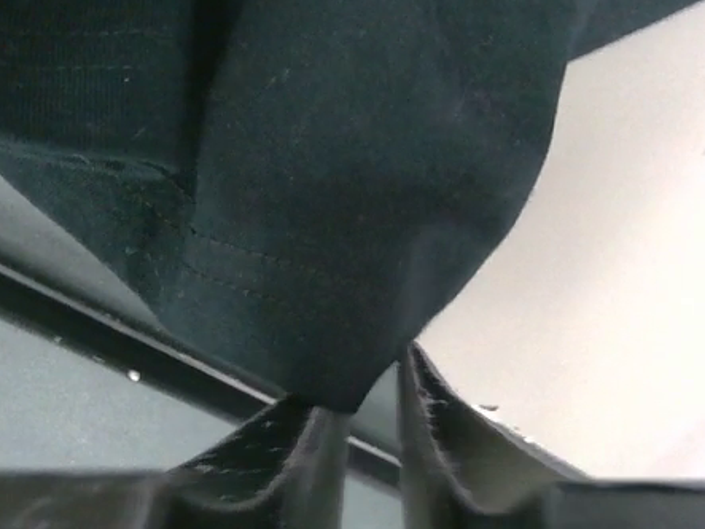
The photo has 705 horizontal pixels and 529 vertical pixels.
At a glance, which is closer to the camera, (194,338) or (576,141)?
(194,338)

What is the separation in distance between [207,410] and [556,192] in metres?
0.118

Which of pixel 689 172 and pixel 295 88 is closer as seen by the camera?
pixel 295 88

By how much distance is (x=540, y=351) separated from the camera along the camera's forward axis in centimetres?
20.2

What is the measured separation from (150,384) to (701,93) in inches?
6.83

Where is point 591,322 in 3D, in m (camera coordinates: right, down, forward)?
(0.079, 0.019, 0.200)

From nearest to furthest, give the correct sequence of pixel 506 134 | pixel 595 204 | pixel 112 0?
pixel 112 0
pixel 506 134
pixel 595 204

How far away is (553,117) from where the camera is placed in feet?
0.410

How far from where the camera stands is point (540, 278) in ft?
0.615

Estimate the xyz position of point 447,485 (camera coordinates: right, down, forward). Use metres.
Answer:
(0.010, 0.024, 0.067)

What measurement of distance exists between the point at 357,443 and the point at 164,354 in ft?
0.239

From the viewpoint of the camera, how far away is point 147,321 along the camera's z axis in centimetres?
17.4

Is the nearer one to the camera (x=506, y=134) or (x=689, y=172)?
(x=506, y=134)

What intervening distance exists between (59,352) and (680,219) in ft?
0.599

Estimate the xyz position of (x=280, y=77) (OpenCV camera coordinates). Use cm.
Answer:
(-1.2, -3.1, 10.3)

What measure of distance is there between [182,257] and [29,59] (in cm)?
4.1

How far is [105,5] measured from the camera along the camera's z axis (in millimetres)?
95

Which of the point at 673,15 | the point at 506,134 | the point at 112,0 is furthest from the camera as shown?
the point at 673,15

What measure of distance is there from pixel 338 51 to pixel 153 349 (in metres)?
0.109

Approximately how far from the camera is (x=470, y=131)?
116mm

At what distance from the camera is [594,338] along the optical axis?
8.04 inches

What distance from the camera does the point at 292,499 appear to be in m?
0.062

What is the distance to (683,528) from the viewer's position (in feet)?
0.101
